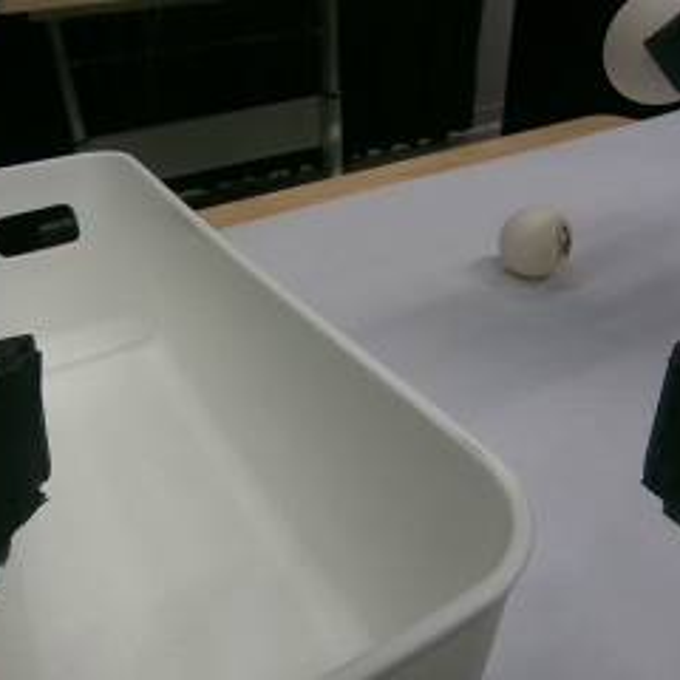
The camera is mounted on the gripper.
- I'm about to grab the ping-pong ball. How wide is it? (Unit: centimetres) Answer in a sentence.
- The estimated width of the ping-pong ball is 3.7 cm.
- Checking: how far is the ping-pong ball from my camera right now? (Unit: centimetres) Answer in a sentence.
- The ping-pong ball sits 33.9 cm from the camera.
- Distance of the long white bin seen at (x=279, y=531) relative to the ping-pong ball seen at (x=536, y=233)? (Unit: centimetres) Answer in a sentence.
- The distance from the ping-pong ball seen at (x=536, y=233) to the long white bin seen at (x=279, y=531) is 22.7 cm.
